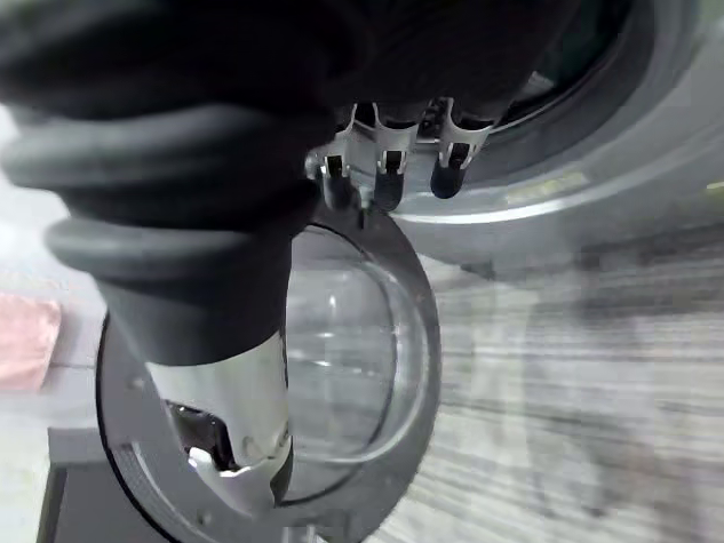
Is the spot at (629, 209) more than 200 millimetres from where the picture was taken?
Yes.

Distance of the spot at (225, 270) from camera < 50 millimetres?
No.

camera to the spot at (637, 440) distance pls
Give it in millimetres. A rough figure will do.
Roughly 488 millimetres.

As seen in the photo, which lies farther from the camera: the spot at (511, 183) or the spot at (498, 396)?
The spot at (498, 396).

